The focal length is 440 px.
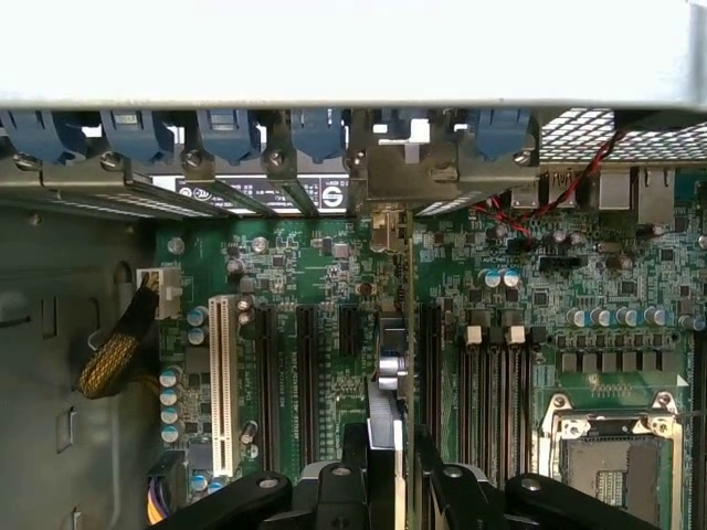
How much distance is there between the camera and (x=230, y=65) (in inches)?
2.51

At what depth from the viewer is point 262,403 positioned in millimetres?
217

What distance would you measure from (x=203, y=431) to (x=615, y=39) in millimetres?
223

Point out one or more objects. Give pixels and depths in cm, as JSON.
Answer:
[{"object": "gpu", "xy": [389, 370], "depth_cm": 13.3}, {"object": "socket", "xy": [602, 458], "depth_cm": 22.3}, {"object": "motherboard", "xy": [331, 276], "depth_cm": 21.9}]

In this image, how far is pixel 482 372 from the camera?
0.716ft

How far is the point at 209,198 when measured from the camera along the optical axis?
0.150 metres

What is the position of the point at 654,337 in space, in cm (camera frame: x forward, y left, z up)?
(22.2, -15.6, -3.5)

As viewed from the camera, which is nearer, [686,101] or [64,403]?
[686,101]

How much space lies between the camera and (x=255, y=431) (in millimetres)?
218

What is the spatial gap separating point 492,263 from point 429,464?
5.47 inches

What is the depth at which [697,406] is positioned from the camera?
0.224 metres

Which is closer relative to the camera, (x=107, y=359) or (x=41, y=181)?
(x=41, y=181)

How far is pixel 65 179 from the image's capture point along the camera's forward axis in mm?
106

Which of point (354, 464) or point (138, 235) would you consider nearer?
point (354, 464)

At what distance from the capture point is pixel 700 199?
222 mm

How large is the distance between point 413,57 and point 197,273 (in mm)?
178

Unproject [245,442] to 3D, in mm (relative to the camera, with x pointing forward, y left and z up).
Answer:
(212, 52, -84)

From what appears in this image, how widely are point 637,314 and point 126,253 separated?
25.5 centimetres
